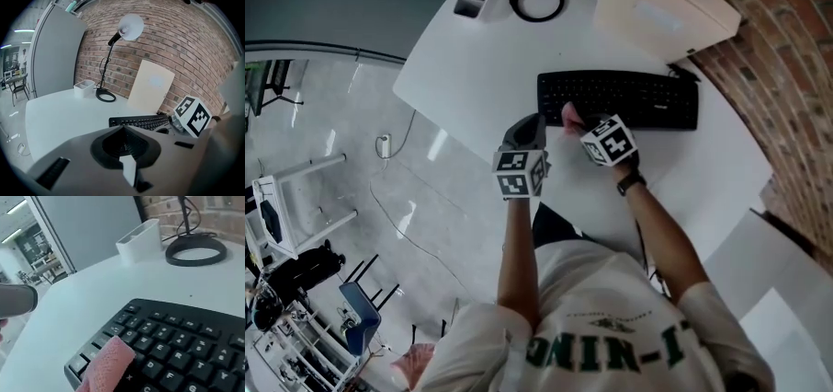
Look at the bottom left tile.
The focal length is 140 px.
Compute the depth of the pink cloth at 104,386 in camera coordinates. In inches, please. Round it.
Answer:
3 in
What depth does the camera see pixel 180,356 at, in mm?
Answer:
104 mm
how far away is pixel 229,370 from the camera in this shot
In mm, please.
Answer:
82 mm
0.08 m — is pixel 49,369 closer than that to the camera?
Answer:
Nope
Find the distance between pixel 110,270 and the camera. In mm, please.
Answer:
422 mm
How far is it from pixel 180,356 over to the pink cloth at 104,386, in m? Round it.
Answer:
0.06 m
